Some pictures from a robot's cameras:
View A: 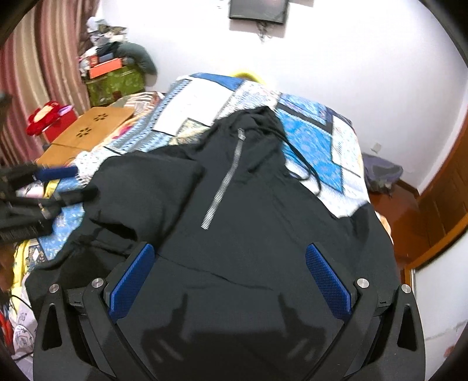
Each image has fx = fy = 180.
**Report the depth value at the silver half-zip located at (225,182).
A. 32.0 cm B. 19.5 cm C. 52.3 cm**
A.

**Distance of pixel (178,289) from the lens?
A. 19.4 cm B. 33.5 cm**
A.

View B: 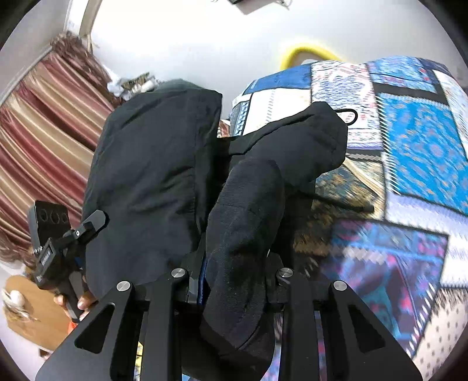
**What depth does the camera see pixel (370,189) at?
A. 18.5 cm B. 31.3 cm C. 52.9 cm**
A.

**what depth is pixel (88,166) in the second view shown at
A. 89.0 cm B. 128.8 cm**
B.

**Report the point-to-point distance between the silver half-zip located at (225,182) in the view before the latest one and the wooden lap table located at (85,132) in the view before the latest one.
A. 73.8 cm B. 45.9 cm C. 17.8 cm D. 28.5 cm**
A.

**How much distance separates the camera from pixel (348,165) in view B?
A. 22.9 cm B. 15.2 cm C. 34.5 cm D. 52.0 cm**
A.

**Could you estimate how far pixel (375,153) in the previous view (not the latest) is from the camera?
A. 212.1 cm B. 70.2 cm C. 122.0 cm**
C.

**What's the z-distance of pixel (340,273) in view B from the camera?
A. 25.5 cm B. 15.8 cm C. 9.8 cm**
B.

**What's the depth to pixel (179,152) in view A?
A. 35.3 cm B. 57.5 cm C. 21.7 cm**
A.

